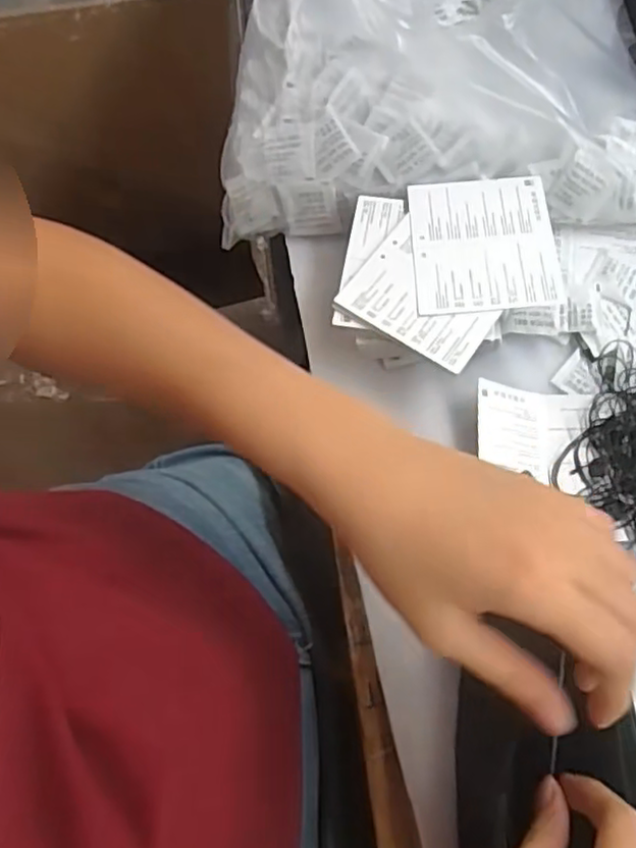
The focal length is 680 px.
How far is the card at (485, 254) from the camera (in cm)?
43.2
